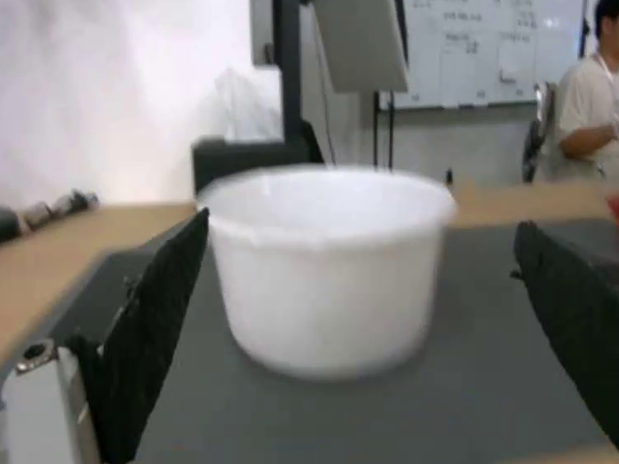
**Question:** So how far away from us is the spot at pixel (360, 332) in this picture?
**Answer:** Roughly 31.3 centimetres.

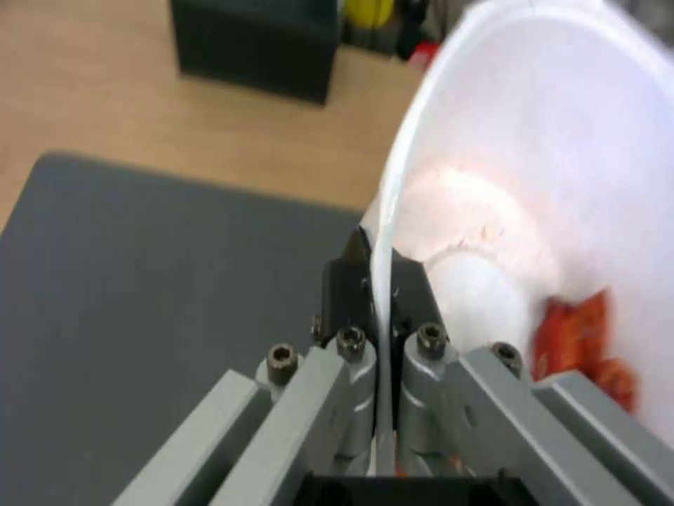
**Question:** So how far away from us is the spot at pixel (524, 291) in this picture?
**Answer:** Roughly 22.1 centimetres.

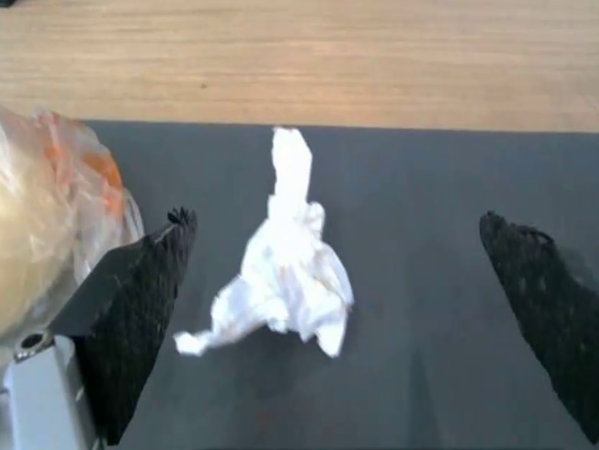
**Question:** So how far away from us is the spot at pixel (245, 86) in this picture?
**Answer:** Roughly 25.8 centimetres.

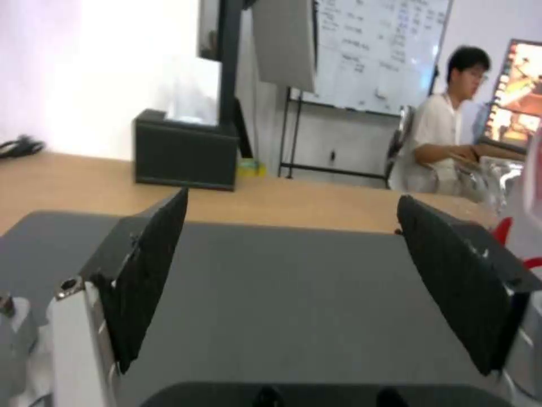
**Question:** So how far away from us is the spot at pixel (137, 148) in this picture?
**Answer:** Roughly 53.2 centimetres.

